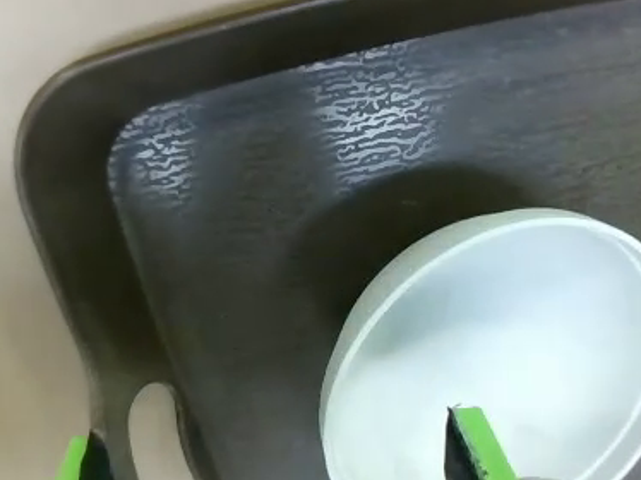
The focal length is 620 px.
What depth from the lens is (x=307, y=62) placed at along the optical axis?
18.0 centimetres

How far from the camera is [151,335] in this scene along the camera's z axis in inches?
7.75

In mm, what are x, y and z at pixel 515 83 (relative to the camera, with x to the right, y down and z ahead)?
(64, -51, 193)

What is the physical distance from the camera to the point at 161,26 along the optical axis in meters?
0.175

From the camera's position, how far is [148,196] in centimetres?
18.6

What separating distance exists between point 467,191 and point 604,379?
8.0 cm

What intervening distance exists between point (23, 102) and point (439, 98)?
131 mm

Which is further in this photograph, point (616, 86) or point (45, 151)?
point (616, 86)

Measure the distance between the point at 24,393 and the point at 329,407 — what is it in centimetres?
11.9

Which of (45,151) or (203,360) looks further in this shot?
(203,360)

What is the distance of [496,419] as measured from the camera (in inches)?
8.29

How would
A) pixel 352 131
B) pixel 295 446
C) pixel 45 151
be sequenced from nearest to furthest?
pixel 45 151 → pixel 352 131 → pixel 295 446

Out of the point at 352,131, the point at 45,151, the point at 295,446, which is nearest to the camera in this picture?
the point at 45,151

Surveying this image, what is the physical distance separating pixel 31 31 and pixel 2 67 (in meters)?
0.015

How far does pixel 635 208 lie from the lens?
0.704 feet

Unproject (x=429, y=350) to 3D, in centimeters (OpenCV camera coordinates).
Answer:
(3.7, 3.8, 20.9)

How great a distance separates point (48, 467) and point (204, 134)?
0.470ft

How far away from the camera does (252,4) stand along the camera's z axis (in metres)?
0.177

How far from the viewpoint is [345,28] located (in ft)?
0.548

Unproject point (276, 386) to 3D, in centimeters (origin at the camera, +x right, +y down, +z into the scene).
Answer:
(-1.5, 5.1, 21.4)

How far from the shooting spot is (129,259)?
0.621 ft

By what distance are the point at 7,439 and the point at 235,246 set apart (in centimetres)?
12.0
